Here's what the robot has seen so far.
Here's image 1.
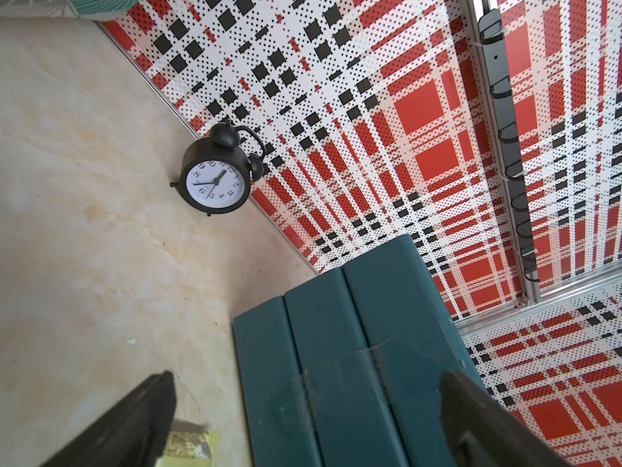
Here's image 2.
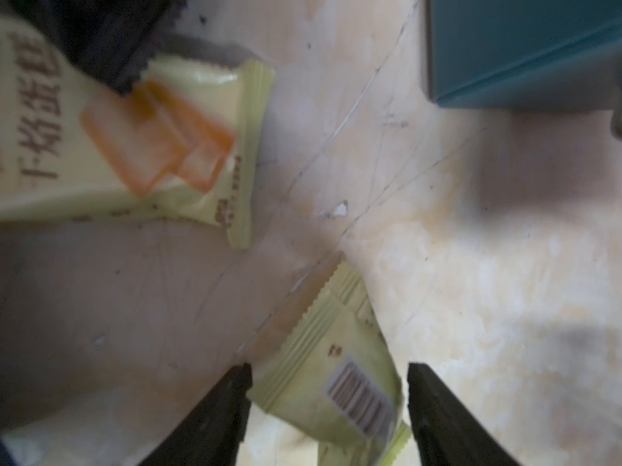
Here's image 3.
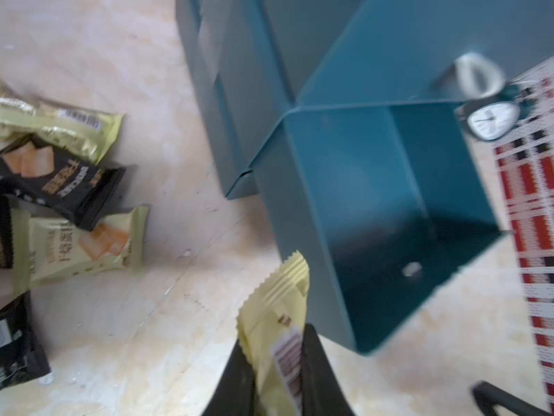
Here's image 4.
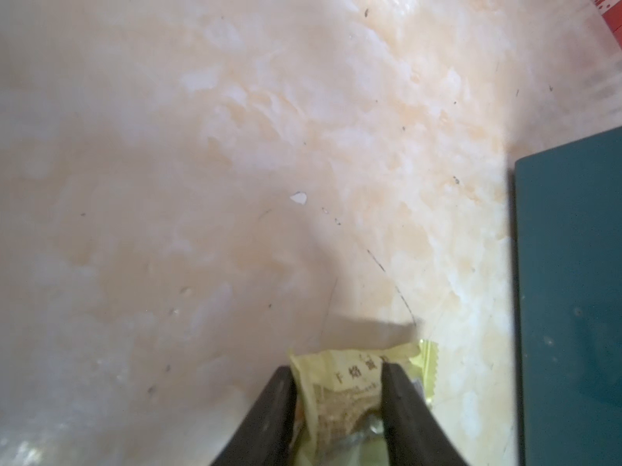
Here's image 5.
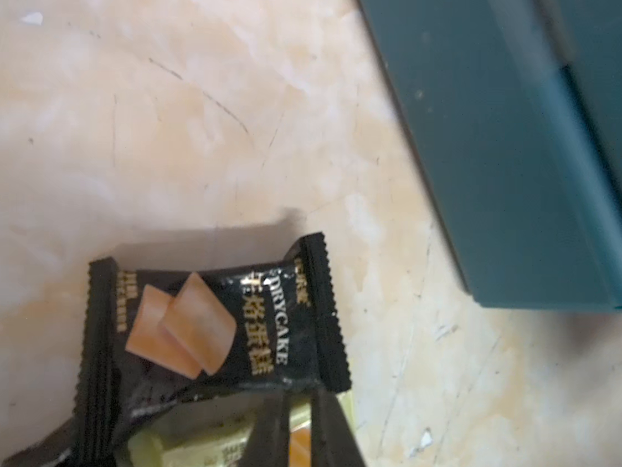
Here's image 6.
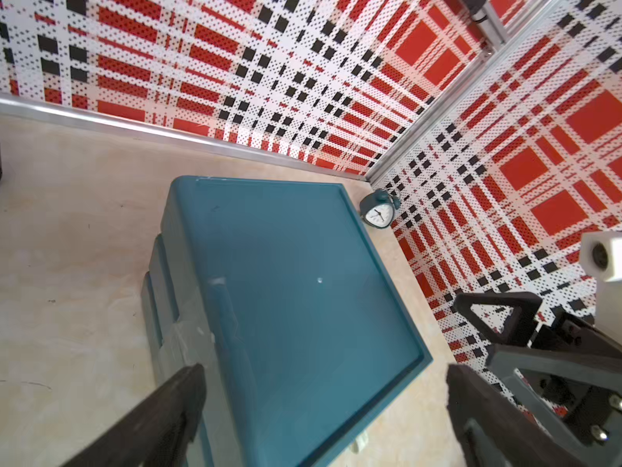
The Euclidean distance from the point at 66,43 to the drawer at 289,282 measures 48 cm.
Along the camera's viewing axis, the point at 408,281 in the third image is 17 cm out.
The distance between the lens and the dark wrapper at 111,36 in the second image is 6 cm.
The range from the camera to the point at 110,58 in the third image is 23 cm.
